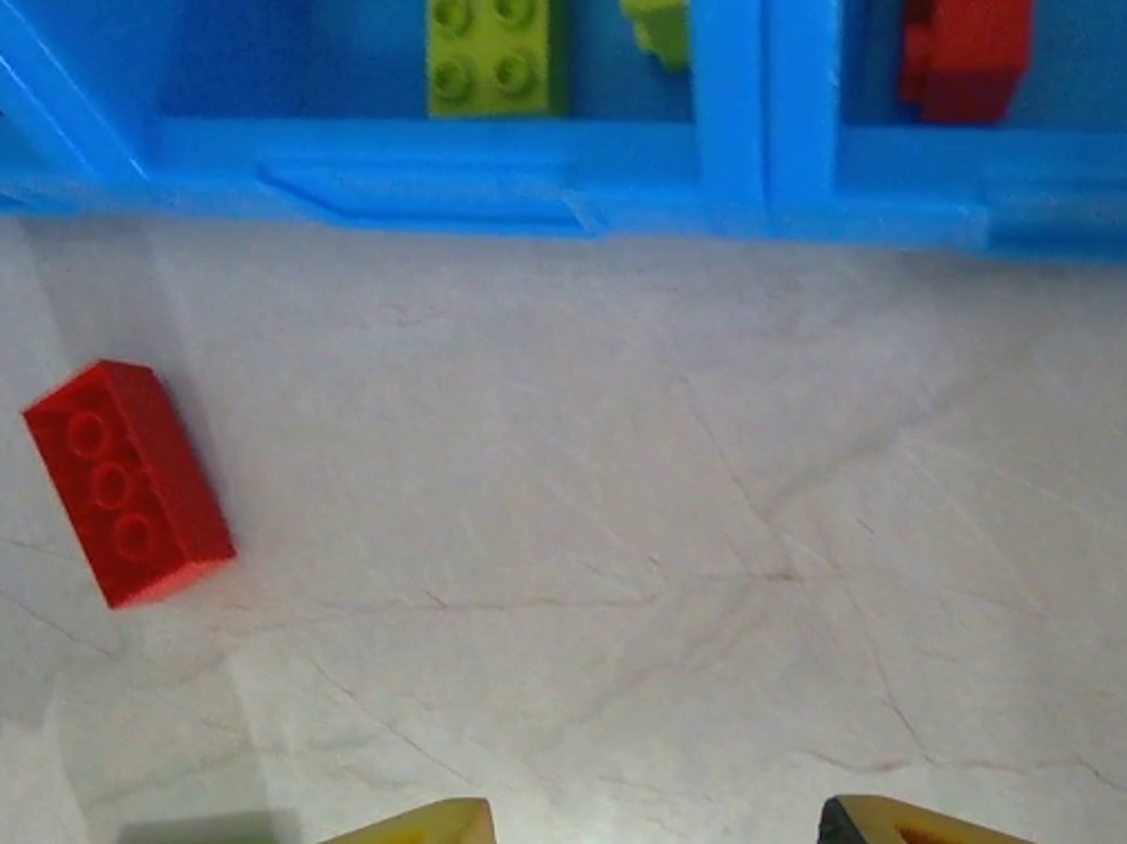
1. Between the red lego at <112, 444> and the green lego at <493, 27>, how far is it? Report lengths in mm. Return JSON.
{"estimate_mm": 154}
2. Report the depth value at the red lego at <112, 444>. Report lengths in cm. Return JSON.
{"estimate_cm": 24}
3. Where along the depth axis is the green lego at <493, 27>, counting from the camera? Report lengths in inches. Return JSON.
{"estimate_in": 8}
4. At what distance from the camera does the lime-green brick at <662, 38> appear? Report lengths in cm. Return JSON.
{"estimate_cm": 21}
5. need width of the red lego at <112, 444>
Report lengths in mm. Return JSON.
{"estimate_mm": 38}
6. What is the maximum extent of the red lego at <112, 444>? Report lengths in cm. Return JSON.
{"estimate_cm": 7}
